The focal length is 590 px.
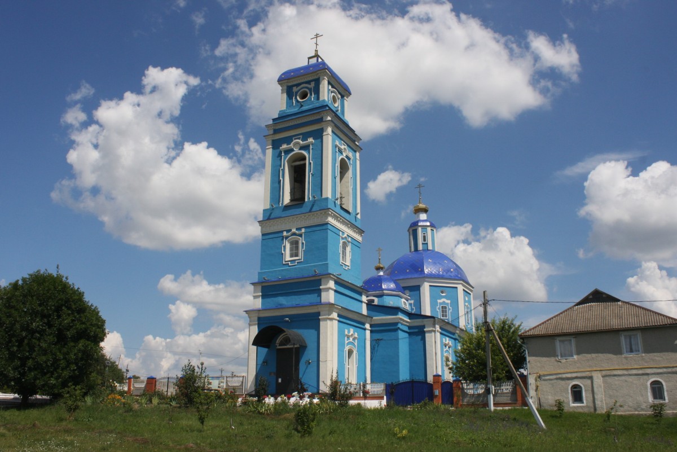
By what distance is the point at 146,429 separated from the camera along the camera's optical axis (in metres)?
15.4

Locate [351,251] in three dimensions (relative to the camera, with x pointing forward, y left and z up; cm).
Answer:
(2878, -65, -124)

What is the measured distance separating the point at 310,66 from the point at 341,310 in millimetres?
12644

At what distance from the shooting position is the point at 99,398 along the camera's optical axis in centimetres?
2177

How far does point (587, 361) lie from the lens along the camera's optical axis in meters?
22.7

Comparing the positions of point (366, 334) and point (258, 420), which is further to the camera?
point (366, 334)

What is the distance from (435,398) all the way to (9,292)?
650 inches

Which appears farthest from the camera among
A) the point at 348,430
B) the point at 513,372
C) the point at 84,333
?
the point at 84,333

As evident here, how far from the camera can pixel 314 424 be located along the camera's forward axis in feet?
50.9

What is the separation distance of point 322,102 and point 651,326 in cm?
1742

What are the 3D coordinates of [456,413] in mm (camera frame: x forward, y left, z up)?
(19562, -3919, -6240)

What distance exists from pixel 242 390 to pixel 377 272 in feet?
50.4

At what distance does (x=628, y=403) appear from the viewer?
69.3ft

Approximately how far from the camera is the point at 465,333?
31.3 meters

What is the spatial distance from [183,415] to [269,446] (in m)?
6.20

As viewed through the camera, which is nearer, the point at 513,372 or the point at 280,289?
the point at 513,372

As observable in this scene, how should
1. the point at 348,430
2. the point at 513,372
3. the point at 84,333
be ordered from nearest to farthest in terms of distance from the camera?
the point at 348,430 → the point at 513,372 → the point at 84,333

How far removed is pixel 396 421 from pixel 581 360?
32.6 feet

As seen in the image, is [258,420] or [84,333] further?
[84,333]

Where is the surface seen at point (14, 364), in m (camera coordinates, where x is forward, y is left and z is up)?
(20.11, 11.08, -4.75)

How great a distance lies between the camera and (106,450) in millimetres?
12312

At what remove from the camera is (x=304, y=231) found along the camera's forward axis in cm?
2730

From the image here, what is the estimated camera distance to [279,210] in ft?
92.4
